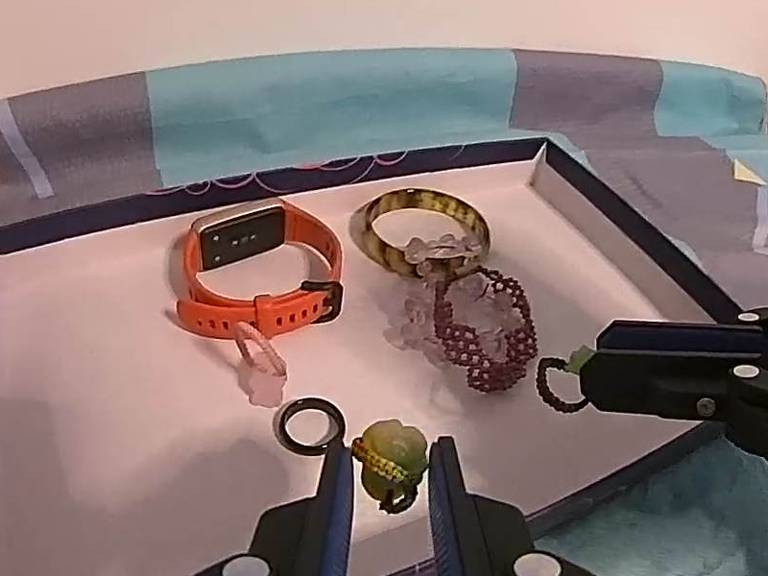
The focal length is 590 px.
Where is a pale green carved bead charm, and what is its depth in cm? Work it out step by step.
Location: (394, 452)
Edges: (364, 429), (417, 489)
Size in the image = √((417 − 364)² + (489 − 429)²) = 80 px
Real size ≈ 1.7 cm
Distance = focal length × real size ÷ size in the image = 590 × 1.7 ÷ 80 = 12.5 cm
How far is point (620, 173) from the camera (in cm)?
35.8
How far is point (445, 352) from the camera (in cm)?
22.1
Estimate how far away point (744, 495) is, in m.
0.191
